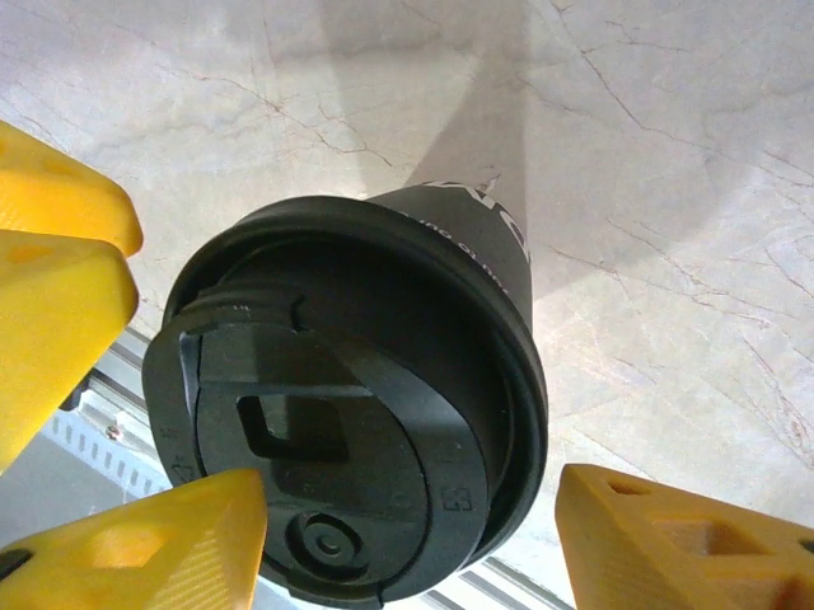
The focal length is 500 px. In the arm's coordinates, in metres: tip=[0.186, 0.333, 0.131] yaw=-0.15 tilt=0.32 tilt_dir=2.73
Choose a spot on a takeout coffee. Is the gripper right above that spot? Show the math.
Takeout coffee: at (350, 421)
Spot straight below the gripper: (409, 495)
Offset right in the image ≈ -0.008 m
Offset up in the image ≈ 0.019 m
Image right, in the arm's axes = (cos(yaw), sin(yaw)) = (cos(-0.15), sin(-0.15)) = (0.989, -0.149)
Image up, in the arm's axes = (-sin(yaw), cos(yaw)) = (0.149, 0.989)
Move = offset right * image right + offset up * image up = -0.008 * (0.989, -0.149) + 0.019 * (0.149, 0.989) = (-0.005, 0.020) m
Goal = tip + move = (0.186, 0.333) + (-0.005, 0.020) = (0.181, 0.353) m
Distance to move = sqrt((-0.005)^2 + 0.020^2) = 0.021 m
Lined up (within 0.02 m)? 0.021 >= 0.02, so no
